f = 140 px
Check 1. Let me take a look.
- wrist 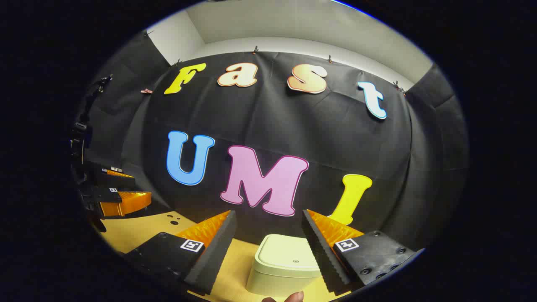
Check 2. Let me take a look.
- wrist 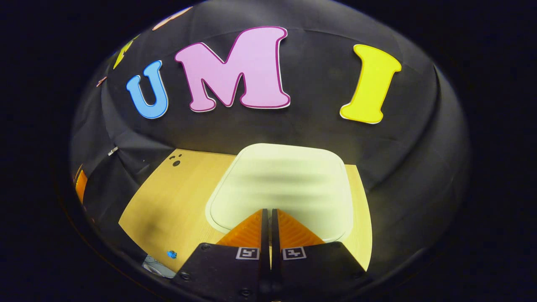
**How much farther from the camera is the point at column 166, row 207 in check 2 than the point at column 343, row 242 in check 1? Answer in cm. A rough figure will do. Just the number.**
36

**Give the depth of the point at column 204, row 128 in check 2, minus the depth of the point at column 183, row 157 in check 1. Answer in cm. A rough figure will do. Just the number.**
-8

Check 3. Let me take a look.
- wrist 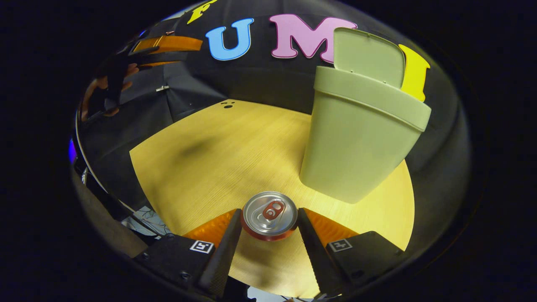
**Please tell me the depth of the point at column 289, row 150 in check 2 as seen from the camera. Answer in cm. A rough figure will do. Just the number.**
26

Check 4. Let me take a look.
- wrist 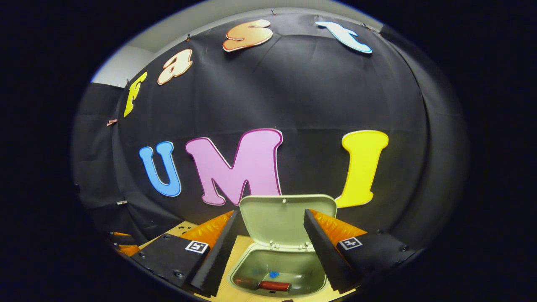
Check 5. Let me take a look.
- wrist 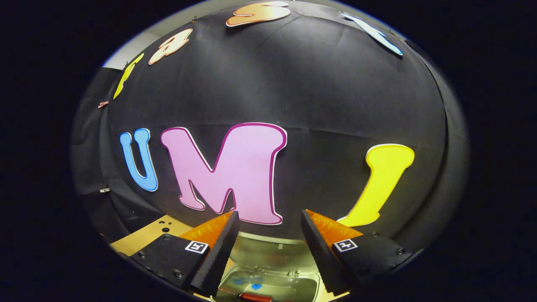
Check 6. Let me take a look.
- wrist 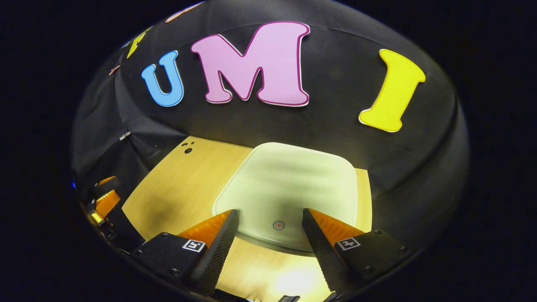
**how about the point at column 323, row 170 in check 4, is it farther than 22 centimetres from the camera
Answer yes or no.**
yes

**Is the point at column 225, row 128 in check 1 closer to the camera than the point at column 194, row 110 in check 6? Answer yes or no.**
no

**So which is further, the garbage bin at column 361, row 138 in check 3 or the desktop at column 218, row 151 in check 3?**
desktop

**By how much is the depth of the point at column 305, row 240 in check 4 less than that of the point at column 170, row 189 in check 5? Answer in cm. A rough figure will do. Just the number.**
12

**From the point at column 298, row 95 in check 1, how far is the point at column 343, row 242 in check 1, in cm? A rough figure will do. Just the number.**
63

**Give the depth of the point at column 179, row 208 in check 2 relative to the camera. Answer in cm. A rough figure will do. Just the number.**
43

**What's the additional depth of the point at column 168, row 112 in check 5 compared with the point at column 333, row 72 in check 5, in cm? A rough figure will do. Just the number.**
8

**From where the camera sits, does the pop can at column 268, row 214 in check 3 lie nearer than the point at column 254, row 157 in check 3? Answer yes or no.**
yes

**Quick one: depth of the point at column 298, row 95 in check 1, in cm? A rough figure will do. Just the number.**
55

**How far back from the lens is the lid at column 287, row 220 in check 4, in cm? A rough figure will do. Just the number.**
23

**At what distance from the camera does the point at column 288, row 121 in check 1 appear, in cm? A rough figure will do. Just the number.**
55

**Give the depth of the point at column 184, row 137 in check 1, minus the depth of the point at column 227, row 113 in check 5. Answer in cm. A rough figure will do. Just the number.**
32

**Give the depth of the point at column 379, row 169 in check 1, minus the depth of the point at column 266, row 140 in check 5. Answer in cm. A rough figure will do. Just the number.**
22

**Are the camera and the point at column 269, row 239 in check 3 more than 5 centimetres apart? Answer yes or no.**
yes

